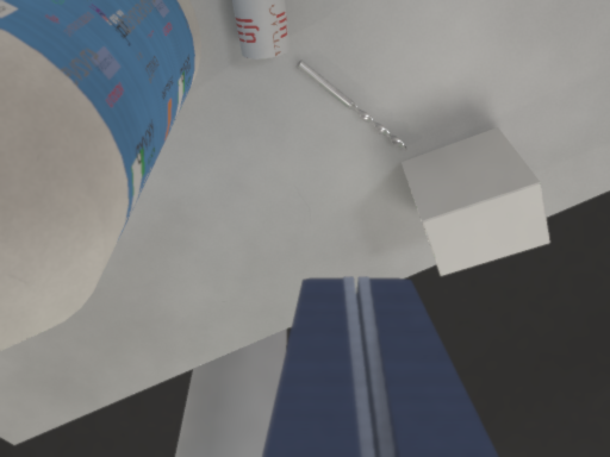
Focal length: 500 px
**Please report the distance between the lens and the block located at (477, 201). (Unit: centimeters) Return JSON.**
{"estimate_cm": 18.3}

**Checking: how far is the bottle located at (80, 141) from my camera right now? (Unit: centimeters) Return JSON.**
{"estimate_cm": 9.0}

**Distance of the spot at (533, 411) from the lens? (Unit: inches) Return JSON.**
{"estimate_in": 64.0}

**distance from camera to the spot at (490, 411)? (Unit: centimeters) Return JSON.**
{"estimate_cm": 162.3}

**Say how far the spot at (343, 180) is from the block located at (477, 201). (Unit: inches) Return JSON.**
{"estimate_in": 2.6}

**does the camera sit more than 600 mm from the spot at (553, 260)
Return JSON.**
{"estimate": true}

